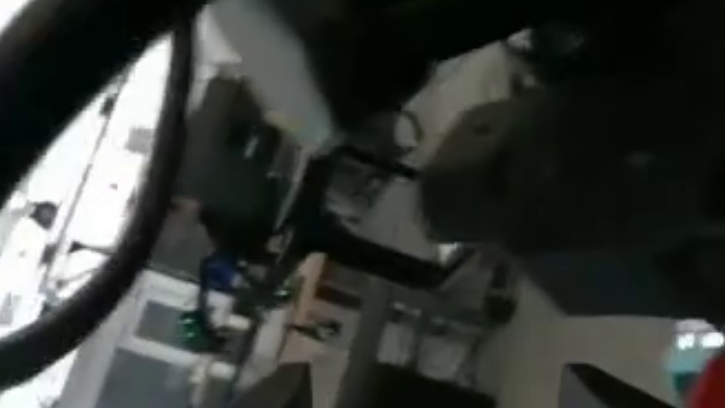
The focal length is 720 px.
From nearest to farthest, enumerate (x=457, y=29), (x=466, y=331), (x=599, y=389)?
(x=599, y=389)
(x=457, y=29)
(x=466, y=331)

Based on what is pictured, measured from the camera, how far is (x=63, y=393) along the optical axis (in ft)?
11.634

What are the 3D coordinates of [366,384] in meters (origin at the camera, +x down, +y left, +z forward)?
(0.692, -0.018, 2.701)

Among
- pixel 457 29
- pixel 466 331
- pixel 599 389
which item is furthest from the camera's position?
pixel 466 331

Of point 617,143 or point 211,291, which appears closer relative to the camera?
point 617,143

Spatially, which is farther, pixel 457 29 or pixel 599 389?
pixel 457 29

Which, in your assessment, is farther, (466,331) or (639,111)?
(466,331)

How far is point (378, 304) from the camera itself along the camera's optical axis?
299.0 centimetres

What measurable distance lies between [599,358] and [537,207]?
7.298 feet

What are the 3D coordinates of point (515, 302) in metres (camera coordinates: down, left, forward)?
(0.408, -0.630, 2.926)

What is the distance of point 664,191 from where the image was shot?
0.145 meters

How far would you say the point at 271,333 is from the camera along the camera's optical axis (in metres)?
3.073

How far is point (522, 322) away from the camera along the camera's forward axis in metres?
2.799

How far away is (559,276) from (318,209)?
2995 millimetres

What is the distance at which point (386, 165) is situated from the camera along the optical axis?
3.572 m

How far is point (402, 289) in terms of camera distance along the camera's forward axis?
312.6 centimetres

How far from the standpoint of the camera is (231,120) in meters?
3.132

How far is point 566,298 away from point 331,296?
3301 mm

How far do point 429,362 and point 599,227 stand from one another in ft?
10.712

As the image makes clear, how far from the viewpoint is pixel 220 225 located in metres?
3.105

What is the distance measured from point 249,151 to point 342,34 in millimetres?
3031

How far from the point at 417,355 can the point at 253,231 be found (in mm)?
965

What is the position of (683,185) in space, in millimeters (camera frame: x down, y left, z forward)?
(-4, -64, 143)
